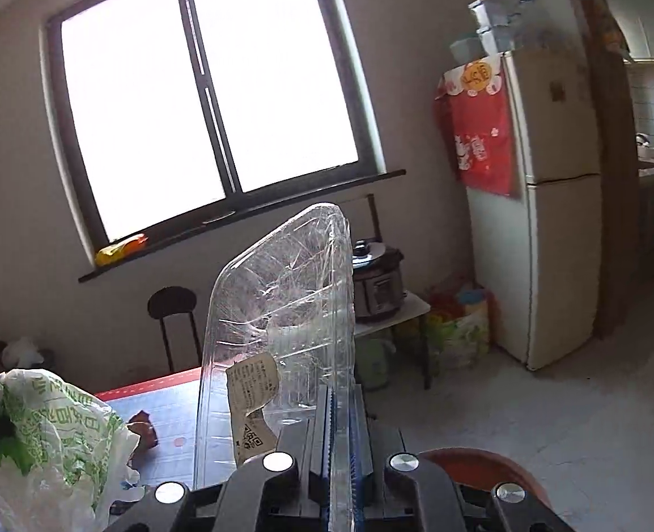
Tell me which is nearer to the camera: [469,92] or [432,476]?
[432,476]

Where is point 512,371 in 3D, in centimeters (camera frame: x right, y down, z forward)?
(89.3, 48.5, 144.9)

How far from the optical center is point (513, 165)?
1.176 metres

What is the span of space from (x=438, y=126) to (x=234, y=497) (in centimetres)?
172.5

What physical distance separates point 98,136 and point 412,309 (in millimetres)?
1650

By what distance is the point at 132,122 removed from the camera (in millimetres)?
1368

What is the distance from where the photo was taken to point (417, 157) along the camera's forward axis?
1618 millimetres

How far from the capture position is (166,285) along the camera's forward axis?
1.462m

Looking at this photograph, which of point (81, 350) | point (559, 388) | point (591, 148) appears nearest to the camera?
point (591, 148)

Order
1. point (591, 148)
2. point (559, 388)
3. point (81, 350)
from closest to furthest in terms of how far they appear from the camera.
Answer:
1. point (591, 148)
2. point (559, 388)
3. point (81, 350)

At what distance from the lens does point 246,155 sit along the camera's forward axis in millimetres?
1575

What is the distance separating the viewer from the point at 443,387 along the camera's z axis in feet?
4.900

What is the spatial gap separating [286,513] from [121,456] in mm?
254

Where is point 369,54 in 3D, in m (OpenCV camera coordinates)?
(0.193, -1.013, 1.437)

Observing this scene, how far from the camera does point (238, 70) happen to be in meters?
1.448

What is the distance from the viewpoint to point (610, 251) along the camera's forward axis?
1.264 m

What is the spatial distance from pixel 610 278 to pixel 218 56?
2.166 metres

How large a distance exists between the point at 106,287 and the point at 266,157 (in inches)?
38.28

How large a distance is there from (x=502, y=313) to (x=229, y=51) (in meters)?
1.831

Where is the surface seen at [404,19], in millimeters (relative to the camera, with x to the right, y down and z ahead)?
(374, -1256, 1406)

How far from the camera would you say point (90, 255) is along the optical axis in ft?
4.462

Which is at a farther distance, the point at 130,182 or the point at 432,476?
the point at 130,182

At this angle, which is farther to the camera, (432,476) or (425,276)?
(425,276)
